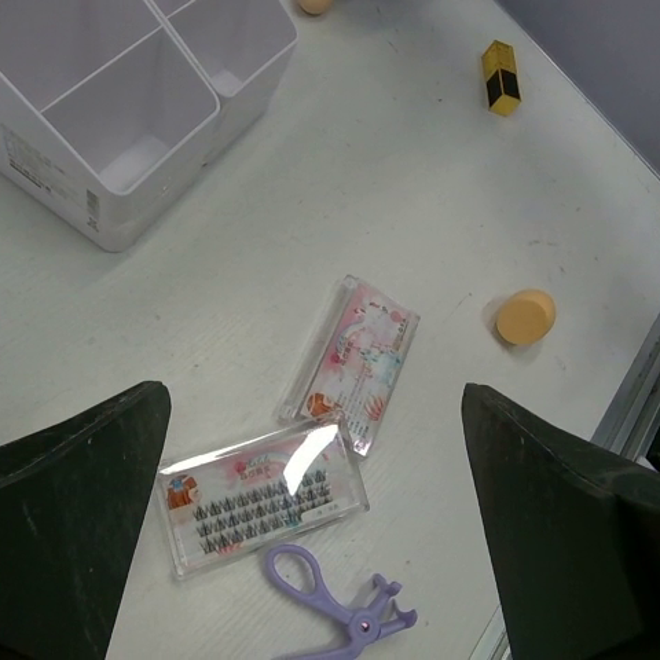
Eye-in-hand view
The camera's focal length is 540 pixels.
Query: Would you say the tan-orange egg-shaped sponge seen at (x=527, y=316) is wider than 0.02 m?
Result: Yes
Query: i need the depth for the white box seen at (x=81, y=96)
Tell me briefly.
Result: Estimated at 0.274 m.
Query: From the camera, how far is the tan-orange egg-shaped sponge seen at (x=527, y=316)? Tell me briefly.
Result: Maybe 0.418 m.
